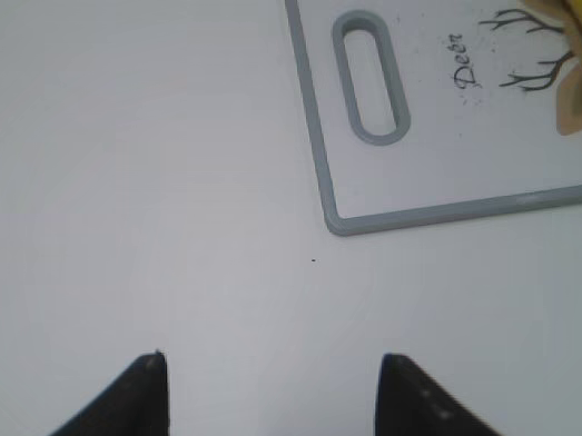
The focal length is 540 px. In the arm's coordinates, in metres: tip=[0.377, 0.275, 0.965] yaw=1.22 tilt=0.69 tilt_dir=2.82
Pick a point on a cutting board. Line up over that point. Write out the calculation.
Cutting board: at (436, 212)
Where the gripper would land: (272, 424)
Error right in the image ≈ 0.104 m
Error up in the image ≈ 0.127 m
Image right, in the arm's axes = (cos(yaw), sin(yaw)) = (cos(1.22), sin(1.22)) = (0.344, 0.939)
Image up, in the arm's axes = (-sin(yaw), cos(yaw)) = (-0.939, 0.344)
Move = error right × image right + error up × image up = 0.104 × (0.344, 0.939) + 0.127 × (-0.939, 0.344) = (-0.083, 0.141) m
Goal = tip + move = (0.377, 0.275) + (-0.083, 0.141) = (0.294, 0.416) m
Distance to move = √((-0.083)² + 0.141²) = 0.164 m
Lined up before the move (within 0.02 m)? 0.164 ≥ 0.02, so no
